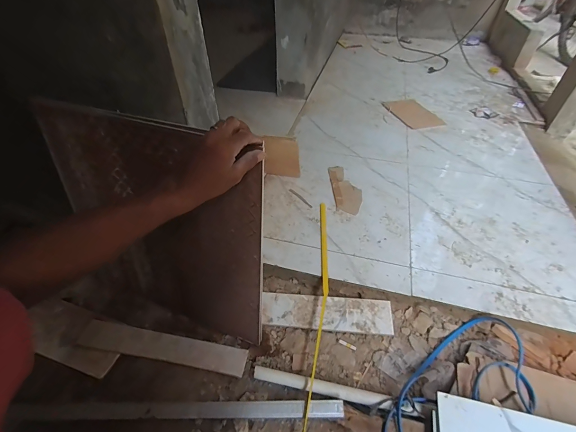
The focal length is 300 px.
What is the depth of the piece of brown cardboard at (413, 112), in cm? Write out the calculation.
Edges: (381, 103), (445, 124)
Actual span ≈ 33.0 cm
Span in the image = √((445 − 381)² + (124 − 103)²) = 67 px
Depth = focal length × actual span ÷ span in the image = 300 × 33.0 ÷ 67 = 147.8 cm
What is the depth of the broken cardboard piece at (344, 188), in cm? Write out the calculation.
Edges: (341, 166), (352, 215)
Actual span ≈ 17.0 cm
Span in the image = √((352 − 341)² + (215 − 166)²) = 50 px
Depth = focal length × actual span ÷ span in the image = 300 × 17.0 ÷ 50 = 102.0 cm
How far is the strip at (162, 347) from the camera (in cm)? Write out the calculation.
Edges: (83, 331), (245, 363)
Actual span ≈ 38.3 cm
Span in the image = √((245 − 83)² + (363 − 331)²) = 165 px
Depth = focal length × actual span ÷ span in the image = 300 × 38.3 ÷ 165 = 69.6 cm
